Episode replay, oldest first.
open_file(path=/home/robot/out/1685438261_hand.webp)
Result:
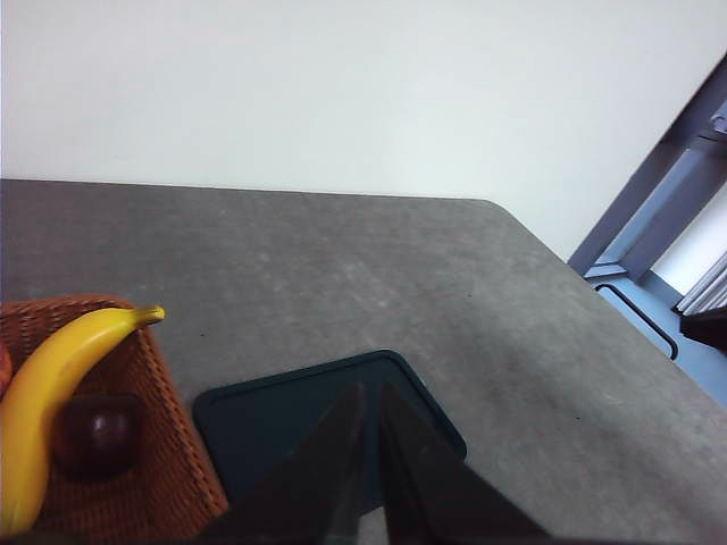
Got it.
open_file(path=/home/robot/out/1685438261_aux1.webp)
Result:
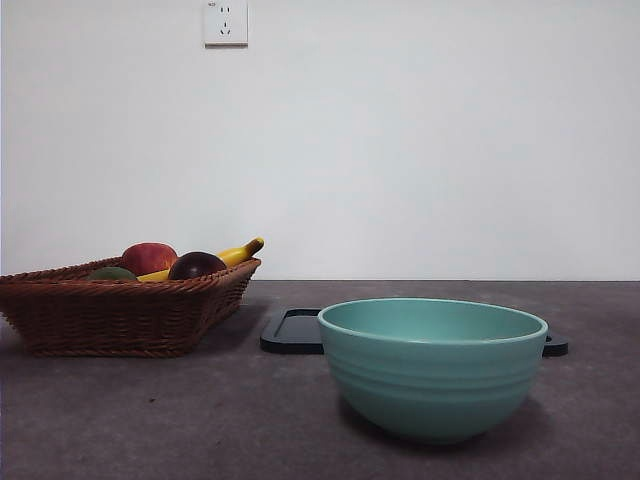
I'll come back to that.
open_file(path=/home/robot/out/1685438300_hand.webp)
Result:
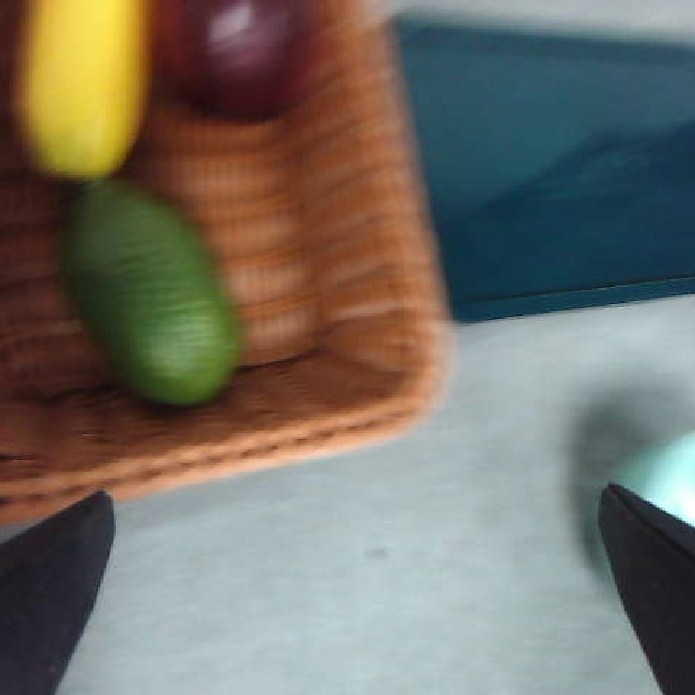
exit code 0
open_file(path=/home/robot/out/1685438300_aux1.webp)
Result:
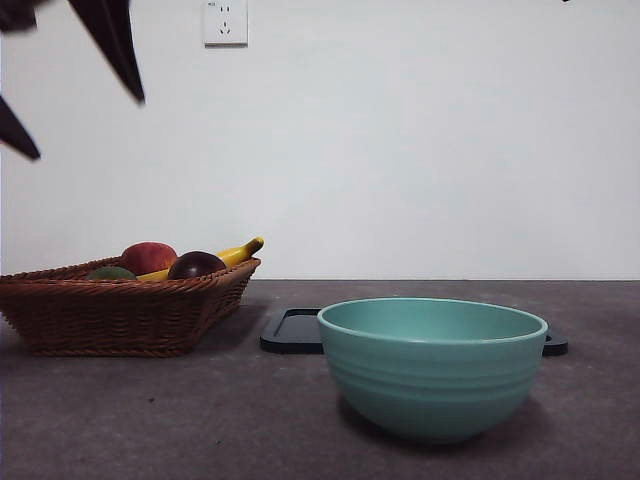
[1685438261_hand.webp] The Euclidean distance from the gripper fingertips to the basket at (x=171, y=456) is 12.6 inches.
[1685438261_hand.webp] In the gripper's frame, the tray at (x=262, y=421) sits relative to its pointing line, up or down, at 9.1 inches down.
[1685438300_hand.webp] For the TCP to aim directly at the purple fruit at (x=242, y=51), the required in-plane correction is 1.7 inches left and 3.5 inches up.
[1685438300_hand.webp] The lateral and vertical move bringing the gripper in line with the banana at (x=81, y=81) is 4.0 inches left and 3.1 inches up.
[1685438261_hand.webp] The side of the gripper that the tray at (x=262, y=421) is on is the left.
